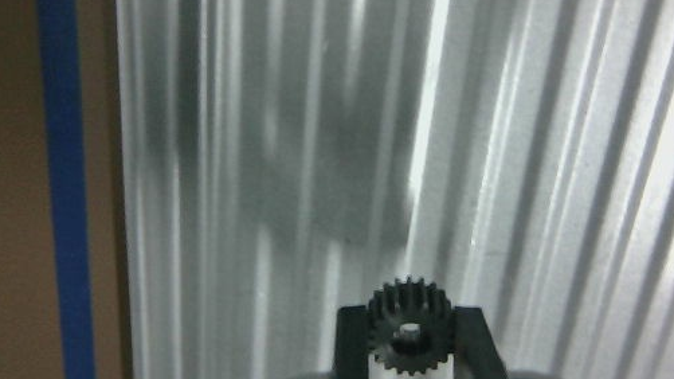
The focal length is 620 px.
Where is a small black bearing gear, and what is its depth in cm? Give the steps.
Location: (410, 313)
Edges: (410, 278), (410, 374)
Size in pixels = 374 - 278 = 96 px
True size ≈ 2.3 cm
Distance from the camera = focal length × true size / size in pixels = 620 × 2.3 / 96 = 14.9 cm
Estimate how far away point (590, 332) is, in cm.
18.6
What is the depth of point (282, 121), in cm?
16.5
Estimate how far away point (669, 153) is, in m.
0.166
